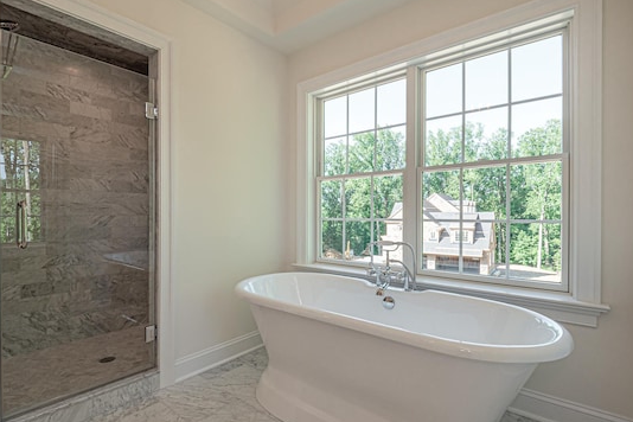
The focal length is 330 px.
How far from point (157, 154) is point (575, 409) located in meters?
2.81

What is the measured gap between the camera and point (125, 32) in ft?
6.53

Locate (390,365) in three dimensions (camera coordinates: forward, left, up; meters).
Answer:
(1.47, -0.32, -0.69)

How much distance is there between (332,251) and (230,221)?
94 centimetres

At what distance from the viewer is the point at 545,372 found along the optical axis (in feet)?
6.13

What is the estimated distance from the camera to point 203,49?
2418mm

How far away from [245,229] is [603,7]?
8.22 feet

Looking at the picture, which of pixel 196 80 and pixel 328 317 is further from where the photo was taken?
pixel 196 80

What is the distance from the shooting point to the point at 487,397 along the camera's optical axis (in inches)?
50.9

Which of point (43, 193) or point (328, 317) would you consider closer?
point (328, 317)

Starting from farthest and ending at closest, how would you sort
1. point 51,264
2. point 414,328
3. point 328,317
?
1. point 51,264
2. point 414,328
3. point 328,317

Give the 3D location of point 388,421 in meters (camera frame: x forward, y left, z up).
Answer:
(1.53, -0.33, -0.98)

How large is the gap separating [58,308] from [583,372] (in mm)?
3480

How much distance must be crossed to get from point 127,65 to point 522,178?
292 cm

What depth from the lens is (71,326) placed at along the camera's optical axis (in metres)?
2.52

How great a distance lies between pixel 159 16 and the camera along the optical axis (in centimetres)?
217

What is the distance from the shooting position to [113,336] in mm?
2464

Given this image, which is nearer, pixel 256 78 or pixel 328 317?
pixel 328 317

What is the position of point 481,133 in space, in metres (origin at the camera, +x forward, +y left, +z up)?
(2.24, -1.06, 0.50)

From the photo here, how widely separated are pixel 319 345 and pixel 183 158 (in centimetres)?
153

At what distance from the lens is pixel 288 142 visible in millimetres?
3112

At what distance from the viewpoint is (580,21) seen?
6.02 ft

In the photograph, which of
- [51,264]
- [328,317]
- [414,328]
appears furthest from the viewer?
[51,264]
